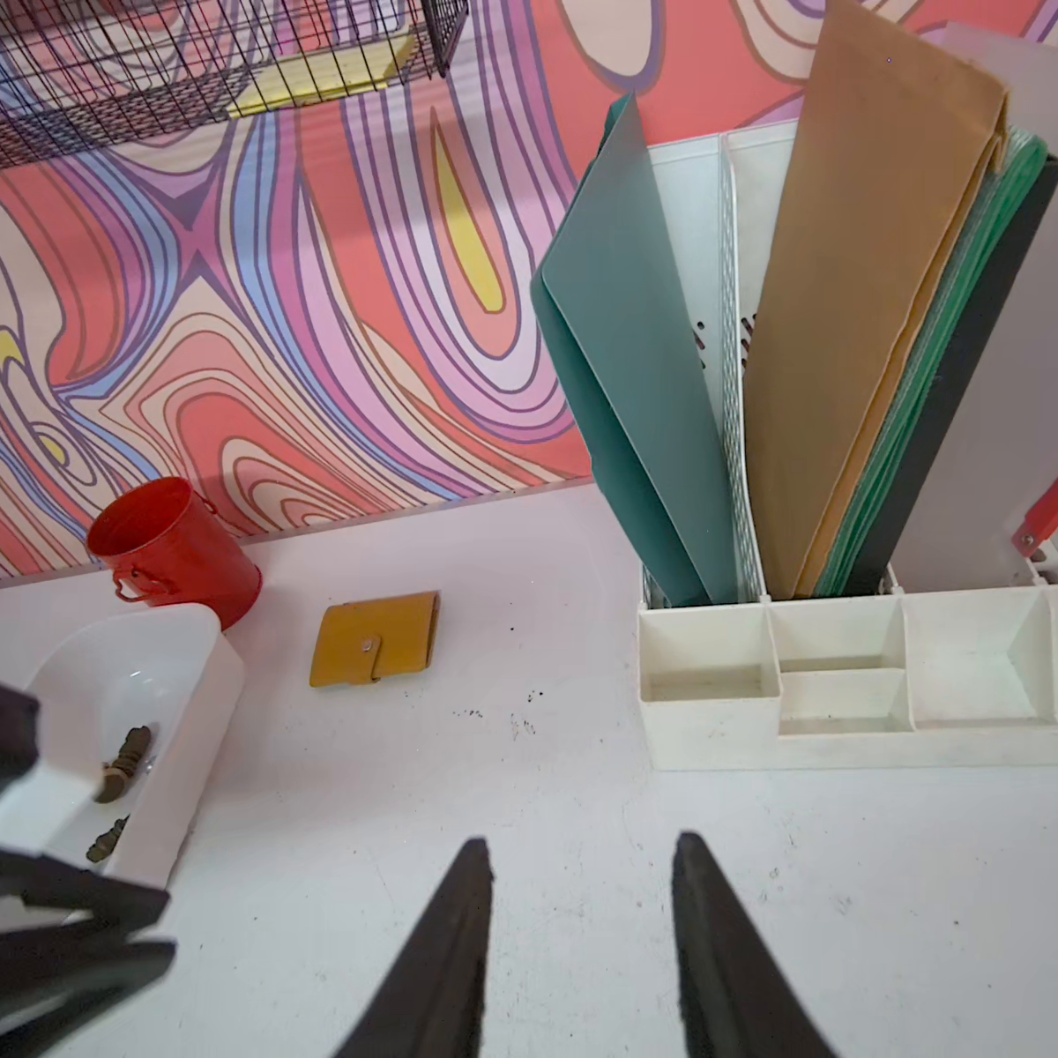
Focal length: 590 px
Seen from the camera, does reaching the red cup from its left put the hand between the yellow wallet and the red cup? Answer: No
Does nudging the yellow wallet toward the left edge of the picture mean closing in on the red cup sideways? Answer: Yes
